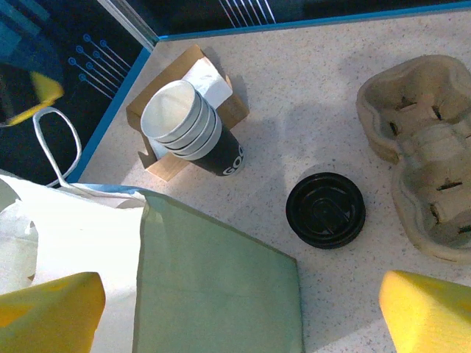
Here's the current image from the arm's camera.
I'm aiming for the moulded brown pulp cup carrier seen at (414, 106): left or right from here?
Right, I think.
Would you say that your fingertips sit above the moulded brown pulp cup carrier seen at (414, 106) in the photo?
No.
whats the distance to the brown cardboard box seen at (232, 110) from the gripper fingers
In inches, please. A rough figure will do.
Estimated at 17 in.
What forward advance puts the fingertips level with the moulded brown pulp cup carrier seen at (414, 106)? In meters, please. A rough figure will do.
0.27 m from the fingertips.
